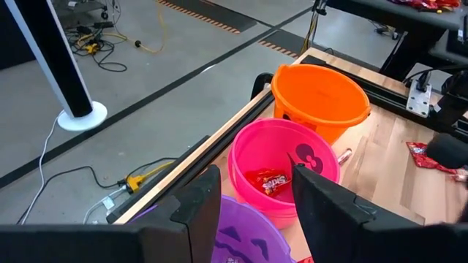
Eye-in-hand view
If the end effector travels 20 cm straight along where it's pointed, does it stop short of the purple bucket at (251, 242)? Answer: no
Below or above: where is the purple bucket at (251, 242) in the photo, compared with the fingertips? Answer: below
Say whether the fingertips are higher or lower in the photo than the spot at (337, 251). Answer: higher
